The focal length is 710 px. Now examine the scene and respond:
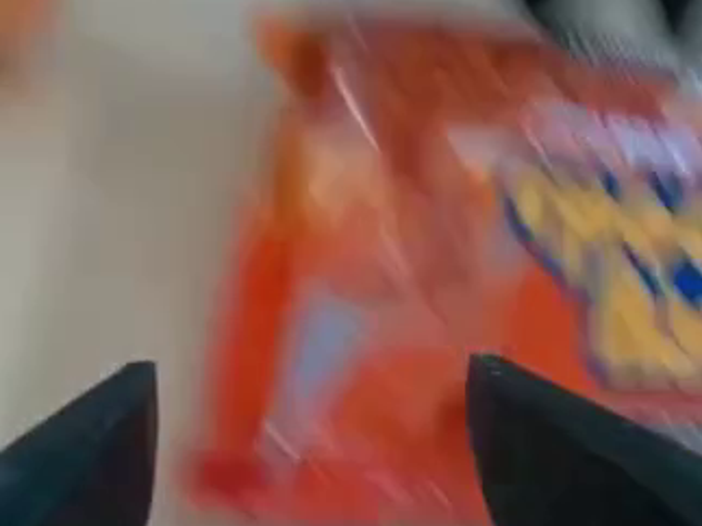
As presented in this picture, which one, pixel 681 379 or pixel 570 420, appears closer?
pixel 570 420

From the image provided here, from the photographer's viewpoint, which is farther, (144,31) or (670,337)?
(144,31)

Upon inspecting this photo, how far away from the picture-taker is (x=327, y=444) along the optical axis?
0.11m

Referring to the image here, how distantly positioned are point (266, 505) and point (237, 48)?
0.13 m

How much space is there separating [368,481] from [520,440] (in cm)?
2.8

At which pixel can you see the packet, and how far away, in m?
(566, 264), 0.135 m

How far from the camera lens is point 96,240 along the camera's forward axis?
0.14 meters

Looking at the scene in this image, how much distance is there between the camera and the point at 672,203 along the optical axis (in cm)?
15.0

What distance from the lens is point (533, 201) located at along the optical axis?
0.14m

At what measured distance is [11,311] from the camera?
5.09 inches

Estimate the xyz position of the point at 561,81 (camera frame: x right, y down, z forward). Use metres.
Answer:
(0.042, -0.037, 0.156)

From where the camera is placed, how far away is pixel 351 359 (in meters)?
0.12

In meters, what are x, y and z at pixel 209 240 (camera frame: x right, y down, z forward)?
(-0.032, -0.005, 0.154)

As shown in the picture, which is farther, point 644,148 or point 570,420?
point 644,148

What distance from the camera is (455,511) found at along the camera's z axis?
0.11 m

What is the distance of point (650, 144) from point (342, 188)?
6.8 cm

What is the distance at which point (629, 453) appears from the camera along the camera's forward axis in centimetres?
7.8

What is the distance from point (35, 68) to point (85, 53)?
0.046 ft
